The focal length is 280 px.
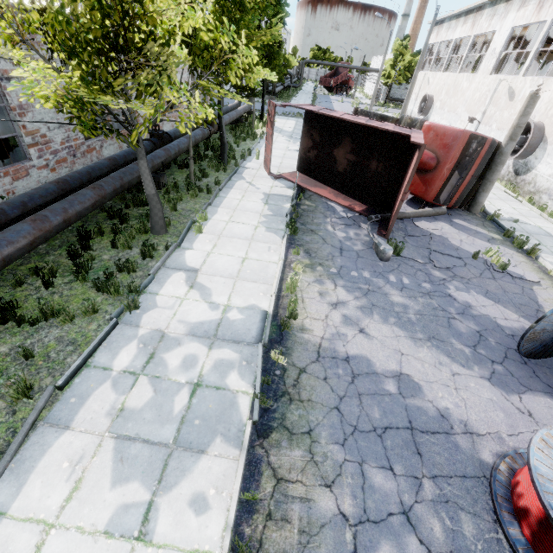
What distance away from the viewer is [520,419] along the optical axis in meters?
4.92

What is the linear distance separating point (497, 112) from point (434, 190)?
43.9 ft

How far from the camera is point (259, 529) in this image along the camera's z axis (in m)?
3.40

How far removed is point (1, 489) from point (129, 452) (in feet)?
4.70

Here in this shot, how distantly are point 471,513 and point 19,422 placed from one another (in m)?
6.50

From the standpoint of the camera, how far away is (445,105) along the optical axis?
26234 millimetres

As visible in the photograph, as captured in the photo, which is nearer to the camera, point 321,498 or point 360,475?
point 321,498

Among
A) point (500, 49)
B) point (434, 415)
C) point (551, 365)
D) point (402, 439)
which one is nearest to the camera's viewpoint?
point (402, 439)

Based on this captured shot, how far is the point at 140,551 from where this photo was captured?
3146mm

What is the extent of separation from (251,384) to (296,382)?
0.82m

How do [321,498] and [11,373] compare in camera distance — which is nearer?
[321,498]

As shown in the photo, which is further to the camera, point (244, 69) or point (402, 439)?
point (244, 69)

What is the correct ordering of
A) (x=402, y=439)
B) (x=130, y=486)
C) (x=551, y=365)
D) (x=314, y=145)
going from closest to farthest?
(x=130, y=486)
(x=402, y=439)
(x=551, y=365)
(x=314, y=145)

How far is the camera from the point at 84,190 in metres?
7.36

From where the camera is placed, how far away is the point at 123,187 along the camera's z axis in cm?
858

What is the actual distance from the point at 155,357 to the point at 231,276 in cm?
280

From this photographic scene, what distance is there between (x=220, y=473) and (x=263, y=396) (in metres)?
1.16

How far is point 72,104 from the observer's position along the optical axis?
21.4 feet

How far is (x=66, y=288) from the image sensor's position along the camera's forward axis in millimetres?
6266

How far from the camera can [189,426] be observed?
4246mm

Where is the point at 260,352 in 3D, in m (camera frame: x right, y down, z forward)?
(-0.30, 1.46, 5.27)

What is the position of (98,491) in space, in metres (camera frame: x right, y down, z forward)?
(-2.27, 2.74, 3.53)

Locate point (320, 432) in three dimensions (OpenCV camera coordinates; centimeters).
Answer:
(69, 247, 438)
